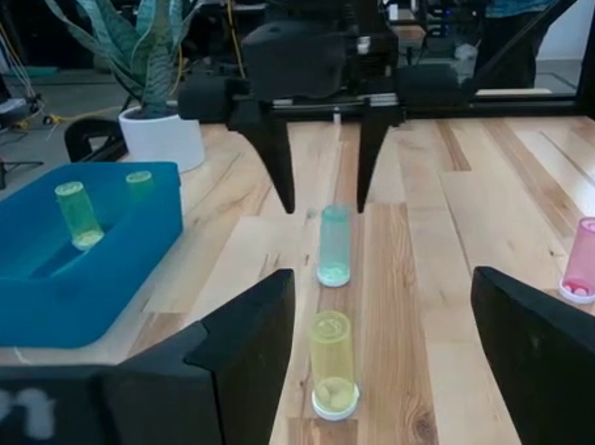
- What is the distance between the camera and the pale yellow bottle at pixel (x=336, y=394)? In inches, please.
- ~9.4 inches
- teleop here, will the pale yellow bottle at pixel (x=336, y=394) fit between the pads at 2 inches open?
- yes
